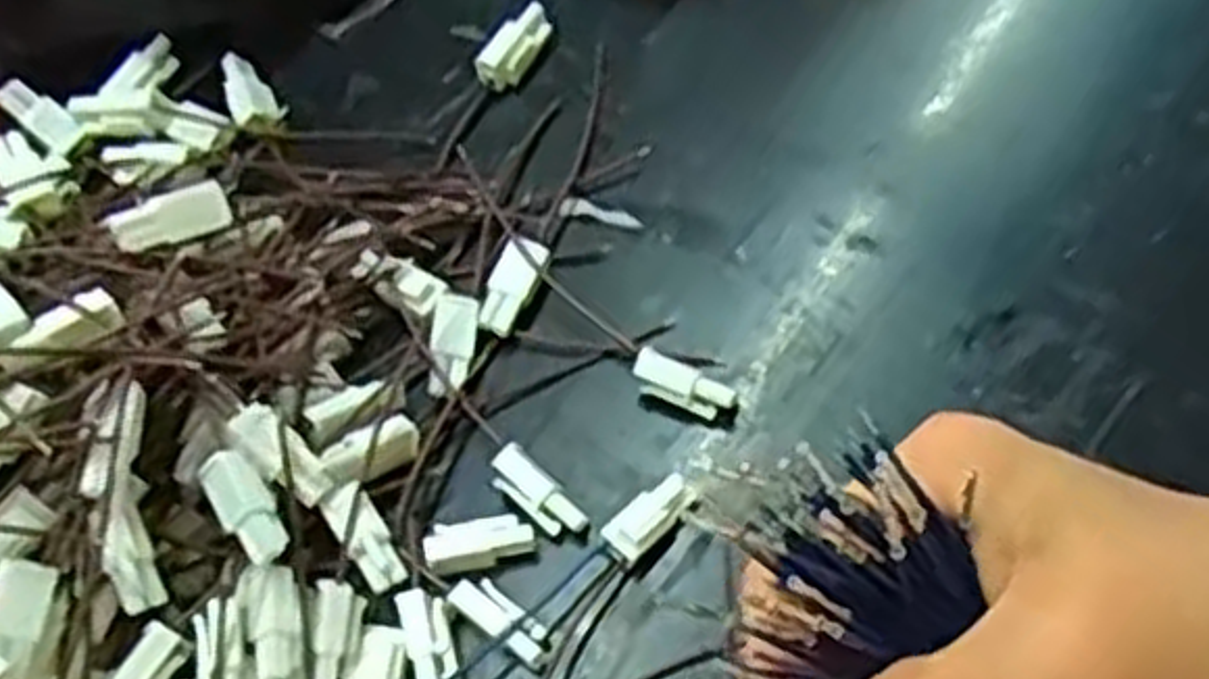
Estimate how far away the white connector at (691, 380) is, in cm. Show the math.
Edges: (633, 364), (737, 412)
Actual size ≈ 2.8 cm
Size in the image = √((737 − 633)² + (412 − 364)²) = 115 px
Focal length ≈ 1380 px
Depth = focal length × actual size ÷ size in the image = 1380 × 2.8 ÷ 115 = 33.6 cm
